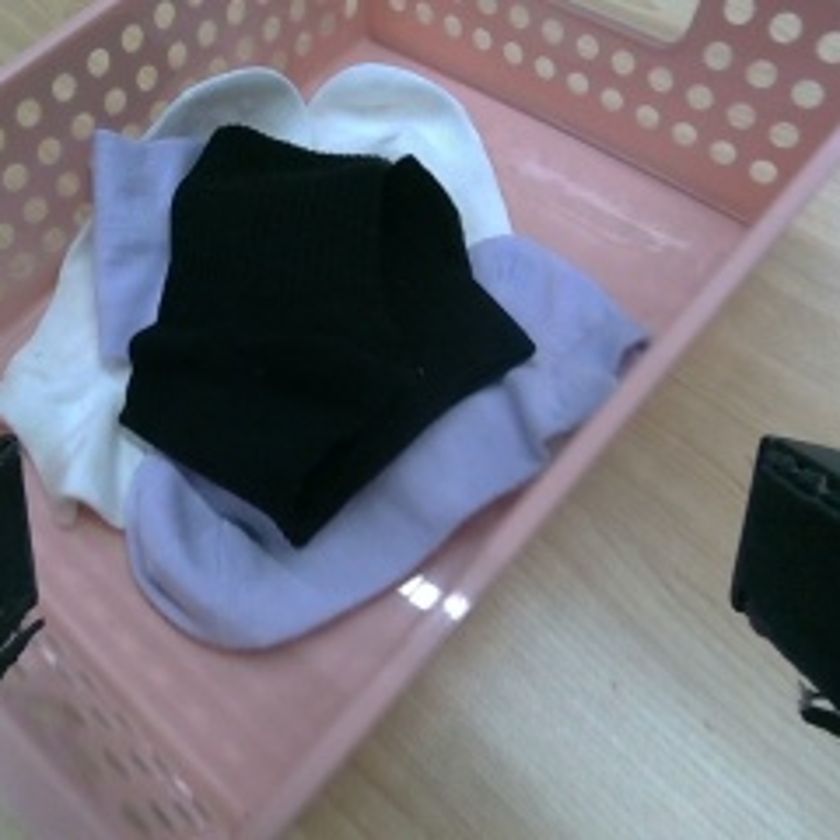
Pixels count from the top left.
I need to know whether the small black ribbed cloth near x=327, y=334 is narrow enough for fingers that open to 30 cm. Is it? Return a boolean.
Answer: true
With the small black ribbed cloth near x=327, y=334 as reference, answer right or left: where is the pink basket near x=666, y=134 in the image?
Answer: right
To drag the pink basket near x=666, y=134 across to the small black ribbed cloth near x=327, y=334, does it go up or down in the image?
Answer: down
